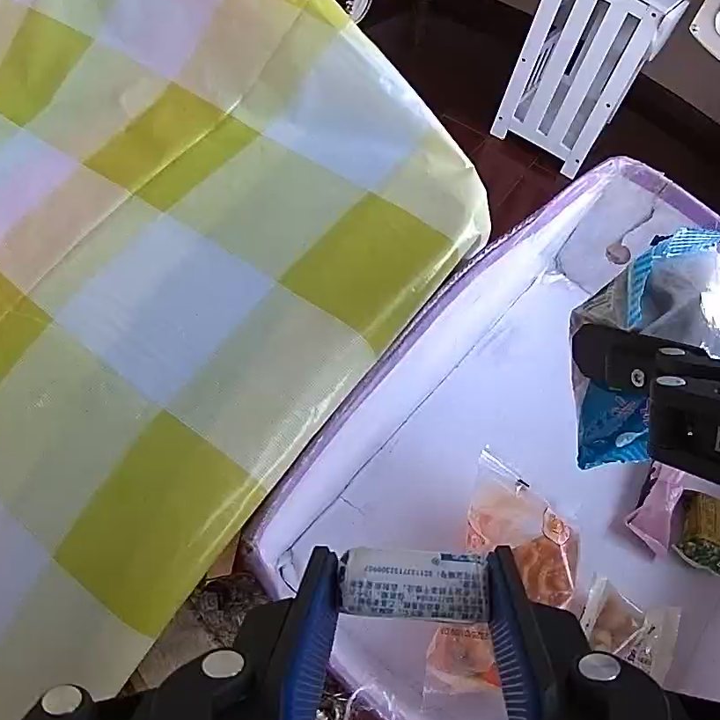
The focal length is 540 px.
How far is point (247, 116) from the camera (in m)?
0.20
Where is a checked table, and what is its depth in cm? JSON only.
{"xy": [57, 196], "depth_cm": 16.8}
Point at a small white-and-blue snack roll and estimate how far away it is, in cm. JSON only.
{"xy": [415, 594], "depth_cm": 10.9}
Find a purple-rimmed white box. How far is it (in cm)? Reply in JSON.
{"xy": [436, 435], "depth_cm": 31.5}
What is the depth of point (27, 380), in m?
0.14
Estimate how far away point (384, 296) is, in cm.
18.0
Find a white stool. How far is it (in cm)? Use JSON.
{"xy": [586, 48], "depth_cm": 82.4}
